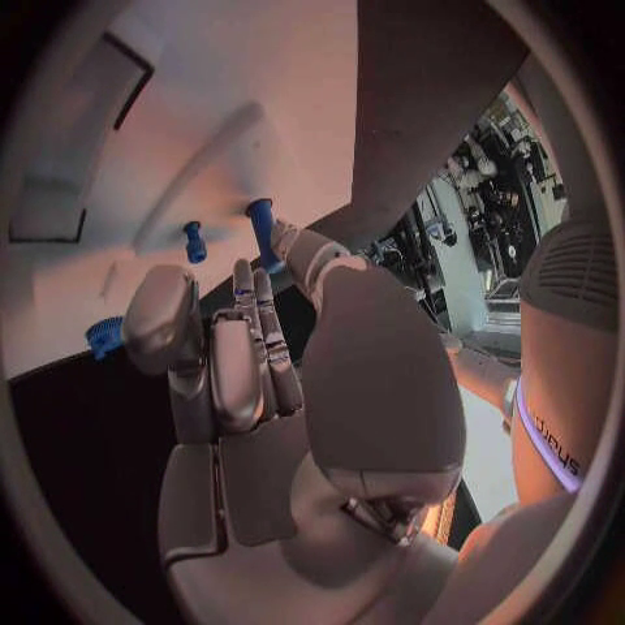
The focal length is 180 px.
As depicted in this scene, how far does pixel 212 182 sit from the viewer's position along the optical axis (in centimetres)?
7.9

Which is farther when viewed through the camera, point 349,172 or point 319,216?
point 319,216

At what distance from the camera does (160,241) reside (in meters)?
0.09

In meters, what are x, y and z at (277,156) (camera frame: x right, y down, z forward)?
(-0.019, -0.076, 0.092)

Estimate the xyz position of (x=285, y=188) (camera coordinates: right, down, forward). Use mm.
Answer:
(-18, -77, 125)

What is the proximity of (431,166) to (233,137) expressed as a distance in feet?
0.84

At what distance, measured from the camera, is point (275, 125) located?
0.07 metres

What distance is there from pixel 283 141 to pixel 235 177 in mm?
33

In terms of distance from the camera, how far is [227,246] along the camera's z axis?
6.19 inches

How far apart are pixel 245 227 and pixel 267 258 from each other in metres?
0.05

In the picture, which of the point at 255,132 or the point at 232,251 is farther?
the point at 232,251

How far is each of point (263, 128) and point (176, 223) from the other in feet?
0.23

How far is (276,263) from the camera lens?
0.12 meters

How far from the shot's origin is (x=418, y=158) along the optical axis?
0.16 metres

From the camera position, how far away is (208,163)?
0.224ft

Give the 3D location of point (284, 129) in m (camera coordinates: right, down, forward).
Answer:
(-0.013, -0.079, 0.076)

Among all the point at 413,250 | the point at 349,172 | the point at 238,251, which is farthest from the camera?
the point at 413,250

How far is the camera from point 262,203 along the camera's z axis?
0.376 feet

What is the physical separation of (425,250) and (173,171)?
2.217 ft

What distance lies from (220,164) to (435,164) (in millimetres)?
269

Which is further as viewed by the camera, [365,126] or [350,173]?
[350,173]

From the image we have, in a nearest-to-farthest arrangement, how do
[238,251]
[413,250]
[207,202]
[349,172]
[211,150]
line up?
[211,150], [207,202], [349,172], [238,251], [413,250]

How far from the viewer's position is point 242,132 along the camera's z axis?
2.56 inches
